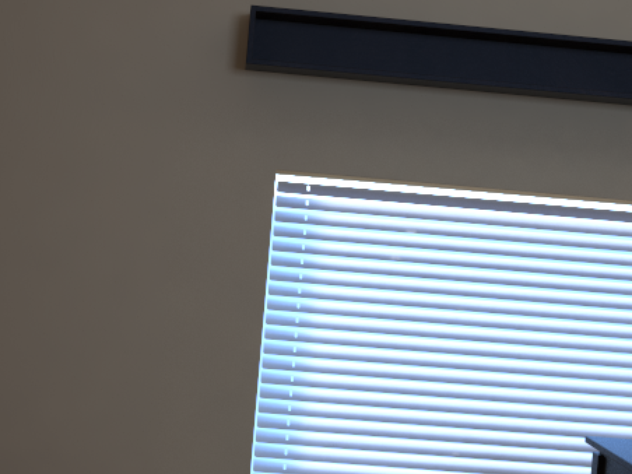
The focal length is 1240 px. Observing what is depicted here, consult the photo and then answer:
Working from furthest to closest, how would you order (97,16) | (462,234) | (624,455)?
(462,234) → (97,16) → (624,455)

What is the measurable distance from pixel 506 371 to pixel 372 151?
1.12 m

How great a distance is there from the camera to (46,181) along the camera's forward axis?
15.2ft

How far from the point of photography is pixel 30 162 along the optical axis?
464cm

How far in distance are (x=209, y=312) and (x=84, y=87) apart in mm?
970

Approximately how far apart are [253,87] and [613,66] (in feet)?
4.53

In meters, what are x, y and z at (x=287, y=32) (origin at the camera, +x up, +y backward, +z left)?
(0.77, -4.66, 0.11)

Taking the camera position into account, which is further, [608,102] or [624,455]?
[608,102]

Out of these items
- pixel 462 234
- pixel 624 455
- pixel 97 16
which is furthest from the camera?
pixel 462 234

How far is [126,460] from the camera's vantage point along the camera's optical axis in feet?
15.4

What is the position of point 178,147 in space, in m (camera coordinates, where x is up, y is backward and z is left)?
(0.34, -4.67, 0.52)

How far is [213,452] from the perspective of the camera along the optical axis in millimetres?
4703

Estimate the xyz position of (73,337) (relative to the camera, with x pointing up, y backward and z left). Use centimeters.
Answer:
(-38, -466, 91)

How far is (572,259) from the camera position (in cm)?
514

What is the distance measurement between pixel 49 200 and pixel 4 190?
170mm

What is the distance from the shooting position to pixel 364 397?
5102 millimetres

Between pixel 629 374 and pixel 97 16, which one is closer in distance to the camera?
pixel 97 16

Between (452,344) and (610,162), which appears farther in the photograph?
(452,344)

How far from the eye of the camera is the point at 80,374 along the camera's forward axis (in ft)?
15.3

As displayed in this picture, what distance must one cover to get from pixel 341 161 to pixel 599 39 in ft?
3.46

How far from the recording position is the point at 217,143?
4.68 metres

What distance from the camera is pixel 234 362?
4700mm

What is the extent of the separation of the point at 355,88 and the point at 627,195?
3.70ft
